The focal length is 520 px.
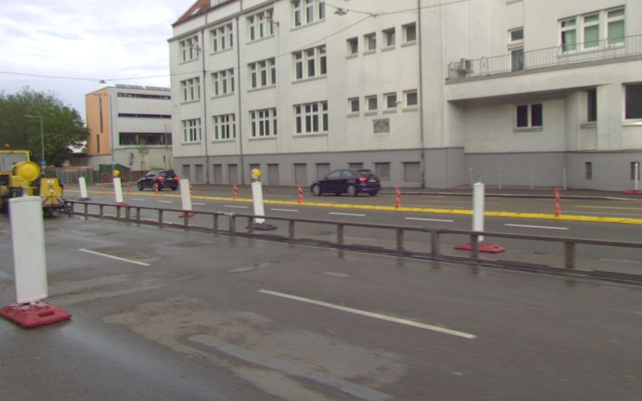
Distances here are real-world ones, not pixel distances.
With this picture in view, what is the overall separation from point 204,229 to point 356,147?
18859 mm

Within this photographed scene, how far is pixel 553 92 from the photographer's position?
24044 mm

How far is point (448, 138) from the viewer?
1114 inches

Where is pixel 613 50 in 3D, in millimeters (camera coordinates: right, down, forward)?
(13024, -6490, 22248)

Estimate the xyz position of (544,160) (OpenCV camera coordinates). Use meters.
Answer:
(11.48, -1.98, 26.17)

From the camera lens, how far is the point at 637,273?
771 centimetres

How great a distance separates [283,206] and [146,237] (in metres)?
7.45

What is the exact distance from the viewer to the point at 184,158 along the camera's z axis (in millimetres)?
50260

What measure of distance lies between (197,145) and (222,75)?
7449mm

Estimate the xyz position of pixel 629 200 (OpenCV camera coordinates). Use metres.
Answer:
(12.91, -0.02, 21.24)

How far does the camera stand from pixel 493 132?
28.0m

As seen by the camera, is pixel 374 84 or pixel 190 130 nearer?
pixel 374 84

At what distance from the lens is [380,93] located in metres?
31.4

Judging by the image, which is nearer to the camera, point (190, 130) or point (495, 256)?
point (495, 256)

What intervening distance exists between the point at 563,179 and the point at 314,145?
1671 centimetres

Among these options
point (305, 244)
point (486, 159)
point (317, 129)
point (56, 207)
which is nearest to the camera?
point (305, 244)

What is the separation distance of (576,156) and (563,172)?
1.49m

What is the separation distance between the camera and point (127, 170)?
2959 inches

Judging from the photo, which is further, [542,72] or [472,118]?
[472,118]

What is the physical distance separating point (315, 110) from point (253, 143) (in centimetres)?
700

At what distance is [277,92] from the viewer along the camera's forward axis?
38.8 m

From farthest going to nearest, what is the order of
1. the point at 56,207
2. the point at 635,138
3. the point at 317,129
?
the point at 317,129
the point at 635,138
the point at 56,207

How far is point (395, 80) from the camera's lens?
3041cm
